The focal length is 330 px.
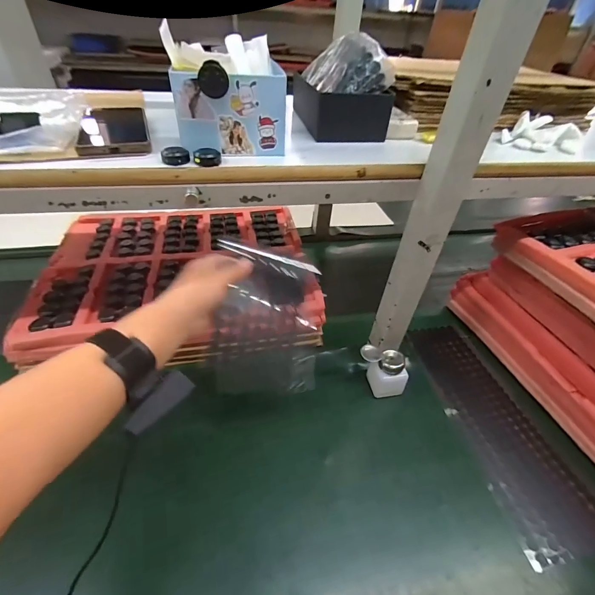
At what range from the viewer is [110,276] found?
0.59 m

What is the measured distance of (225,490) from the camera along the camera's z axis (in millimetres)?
486

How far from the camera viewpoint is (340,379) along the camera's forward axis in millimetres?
585

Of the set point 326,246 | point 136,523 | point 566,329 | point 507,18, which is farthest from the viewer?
point 326,246

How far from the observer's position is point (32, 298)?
0.56 m

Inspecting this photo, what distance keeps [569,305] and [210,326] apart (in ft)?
1.81

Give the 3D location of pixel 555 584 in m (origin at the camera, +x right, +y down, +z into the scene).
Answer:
(0.297, 0.331, 0.377)

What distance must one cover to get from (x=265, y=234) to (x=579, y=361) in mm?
610

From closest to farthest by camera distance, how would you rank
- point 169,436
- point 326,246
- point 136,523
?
point 136,523 → point 169,436 → point 326,246

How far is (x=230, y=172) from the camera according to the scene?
369 millimetres

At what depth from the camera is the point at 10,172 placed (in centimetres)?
32.2

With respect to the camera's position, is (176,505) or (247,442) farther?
(247,442)

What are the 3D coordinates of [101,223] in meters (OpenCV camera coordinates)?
(-0.441, -0.167, 0.736)

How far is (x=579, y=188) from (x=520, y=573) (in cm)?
145.8

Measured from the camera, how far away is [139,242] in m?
0.69

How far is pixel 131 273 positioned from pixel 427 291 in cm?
91.7

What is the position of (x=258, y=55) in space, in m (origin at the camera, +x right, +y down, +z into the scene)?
(-0.043, -0.262, 0.355)

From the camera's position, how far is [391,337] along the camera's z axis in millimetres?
546

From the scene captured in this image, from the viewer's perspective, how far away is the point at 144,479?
0.44 m

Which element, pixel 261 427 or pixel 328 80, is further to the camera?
pixel 261 427

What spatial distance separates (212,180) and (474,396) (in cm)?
56.1

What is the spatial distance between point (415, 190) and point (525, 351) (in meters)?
0.38

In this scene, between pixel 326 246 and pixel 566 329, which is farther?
pixel 326 246
